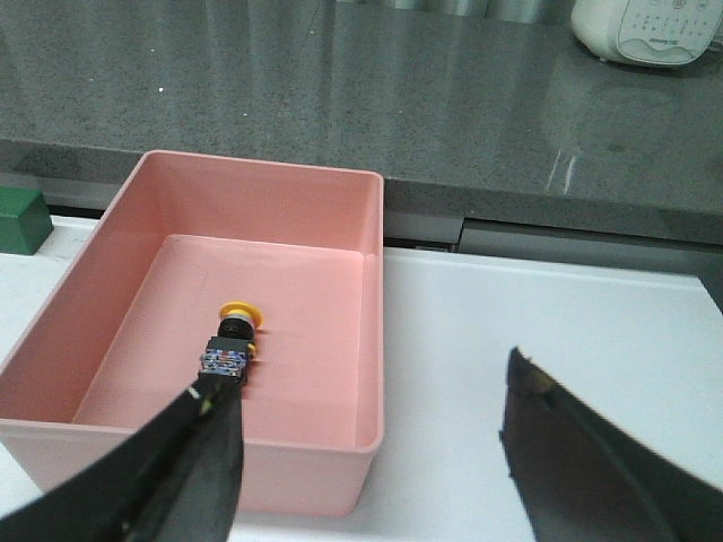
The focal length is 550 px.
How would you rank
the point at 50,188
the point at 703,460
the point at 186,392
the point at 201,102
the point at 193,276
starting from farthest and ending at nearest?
1. the point at 201,102
2. the point at 50,188
3. the point at 193,276
4. the point at 703,460
5. the point at 186,392

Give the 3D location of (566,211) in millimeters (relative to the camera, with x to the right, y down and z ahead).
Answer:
(224, -50, 601)

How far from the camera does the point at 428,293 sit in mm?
582

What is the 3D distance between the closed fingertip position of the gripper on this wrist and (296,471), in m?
0.253

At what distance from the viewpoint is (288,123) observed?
65.8 cm

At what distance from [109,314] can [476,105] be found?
520 mm

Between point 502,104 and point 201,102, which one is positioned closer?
point 201,102

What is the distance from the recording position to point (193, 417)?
9.2 centimetres

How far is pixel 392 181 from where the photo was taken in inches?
23.11

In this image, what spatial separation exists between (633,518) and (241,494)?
13.79 inches

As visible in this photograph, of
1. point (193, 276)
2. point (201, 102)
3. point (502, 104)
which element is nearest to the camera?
point (193, 276)

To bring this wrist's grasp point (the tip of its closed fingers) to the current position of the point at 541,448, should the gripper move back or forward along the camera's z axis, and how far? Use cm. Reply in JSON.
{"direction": "back", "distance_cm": 2.3}

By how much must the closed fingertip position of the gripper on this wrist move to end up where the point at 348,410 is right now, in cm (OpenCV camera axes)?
(-1.1, 9.6, 34.9)

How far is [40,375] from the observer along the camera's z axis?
38.1cm

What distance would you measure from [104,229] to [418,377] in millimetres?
297

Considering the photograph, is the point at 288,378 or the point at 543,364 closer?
the point at 288,378

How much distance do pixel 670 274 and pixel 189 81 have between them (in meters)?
0.629

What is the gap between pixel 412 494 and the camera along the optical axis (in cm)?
41.7

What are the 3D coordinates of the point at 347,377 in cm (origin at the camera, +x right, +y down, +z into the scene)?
(-0.9, 10.6, 49.0)

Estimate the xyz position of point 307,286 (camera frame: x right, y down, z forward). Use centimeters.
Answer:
(-5.1, 2.9, 56.9)

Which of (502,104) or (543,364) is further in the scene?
(502,104)

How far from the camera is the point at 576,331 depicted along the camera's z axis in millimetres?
564

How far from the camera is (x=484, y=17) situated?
1041 millimetres

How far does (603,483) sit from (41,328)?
394 millimetres

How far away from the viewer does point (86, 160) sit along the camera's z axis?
58.9cm

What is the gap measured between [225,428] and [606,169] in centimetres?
63.2

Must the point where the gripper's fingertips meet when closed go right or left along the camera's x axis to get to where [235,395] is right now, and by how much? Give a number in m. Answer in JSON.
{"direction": "left", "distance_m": 0.027}
